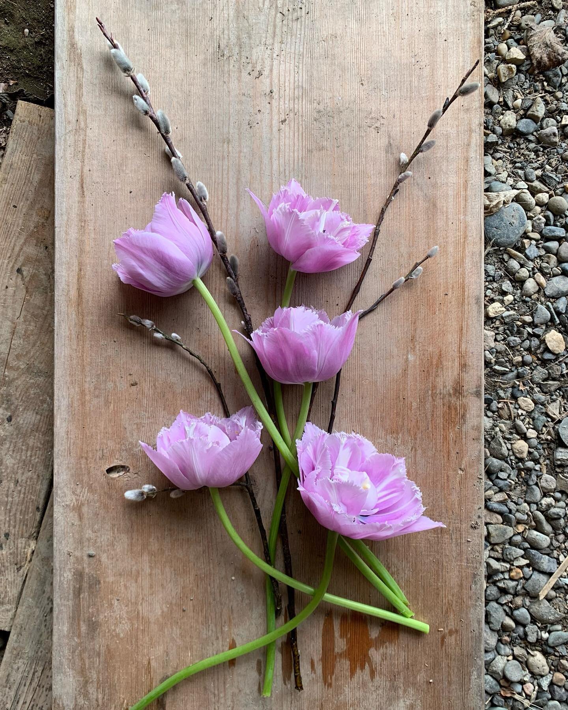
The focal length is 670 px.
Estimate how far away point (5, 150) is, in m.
0.488
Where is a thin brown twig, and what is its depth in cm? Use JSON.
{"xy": [381, 218], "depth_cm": 44.1}
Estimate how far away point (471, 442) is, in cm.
43.9
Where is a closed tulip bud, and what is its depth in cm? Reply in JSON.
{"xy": [165, 250], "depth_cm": 39.9}
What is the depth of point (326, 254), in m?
0.413
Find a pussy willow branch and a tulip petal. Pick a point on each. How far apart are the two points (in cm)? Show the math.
Pussy willow branch: at (245, 320), depth ≈ 43.0 cm
Tulip petal: at (153, 263), depth ≈ 40.2 cm
Offset in the image plane ≈ 6.3 cm
Depth offset = 43.0 − 40.2 = 2.8 cm
Straight-line distance = √(offset in the image plane² + depth offset²) = √(6.3² + 2.8²) = 6.9 cm
